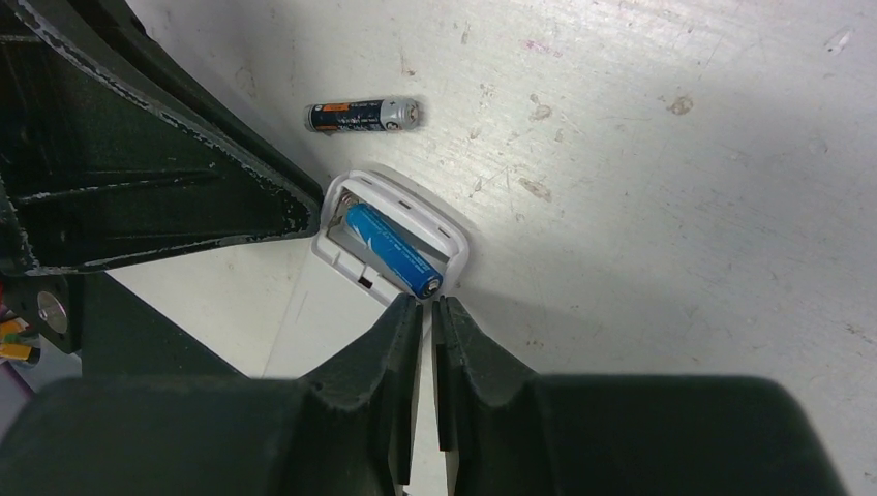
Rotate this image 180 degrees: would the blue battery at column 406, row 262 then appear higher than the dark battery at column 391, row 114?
Yes
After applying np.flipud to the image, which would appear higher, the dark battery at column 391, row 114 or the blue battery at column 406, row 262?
The blue battery
